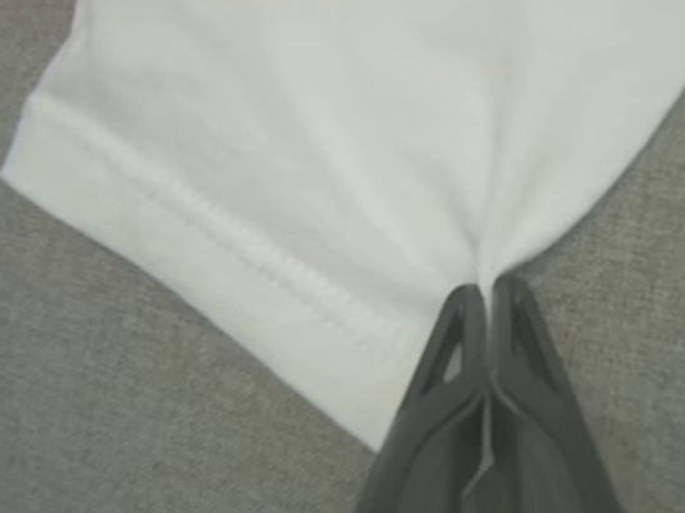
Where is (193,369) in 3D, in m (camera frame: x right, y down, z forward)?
(-0.023, 0.018, 0.110)

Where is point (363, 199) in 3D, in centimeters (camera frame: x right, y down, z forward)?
(0.4, -0.9, 10.3)

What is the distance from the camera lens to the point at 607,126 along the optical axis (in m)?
0.089

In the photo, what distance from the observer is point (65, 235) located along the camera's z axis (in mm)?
129

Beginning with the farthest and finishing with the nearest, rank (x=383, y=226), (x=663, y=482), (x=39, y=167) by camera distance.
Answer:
(x=39, y=167)
(x=383, y=226)
(x=663, y=482)

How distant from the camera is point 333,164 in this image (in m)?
0.106

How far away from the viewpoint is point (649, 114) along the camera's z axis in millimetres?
87

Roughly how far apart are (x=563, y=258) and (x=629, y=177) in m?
0.016

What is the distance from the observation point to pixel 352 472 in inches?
3.80

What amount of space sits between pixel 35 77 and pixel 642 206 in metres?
0.134

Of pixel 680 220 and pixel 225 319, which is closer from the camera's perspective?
pixel 680 220

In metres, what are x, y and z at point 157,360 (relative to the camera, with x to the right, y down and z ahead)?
(-0.030, 0.017, 0.113)

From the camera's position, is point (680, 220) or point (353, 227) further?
point (353, 227)

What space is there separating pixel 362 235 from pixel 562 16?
0.050 m

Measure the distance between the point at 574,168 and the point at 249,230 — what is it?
55 millimetres

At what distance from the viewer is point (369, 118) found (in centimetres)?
10.6

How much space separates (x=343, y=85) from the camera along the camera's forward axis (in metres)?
0.109

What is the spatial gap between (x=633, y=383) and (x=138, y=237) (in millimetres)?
89

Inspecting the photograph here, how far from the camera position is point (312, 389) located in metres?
0.101

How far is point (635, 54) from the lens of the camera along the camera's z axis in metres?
0.089

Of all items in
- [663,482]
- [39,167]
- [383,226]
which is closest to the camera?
[663,482]

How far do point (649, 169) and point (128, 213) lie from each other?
92mm

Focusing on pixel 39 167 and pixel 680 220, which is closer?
pixel 680 220
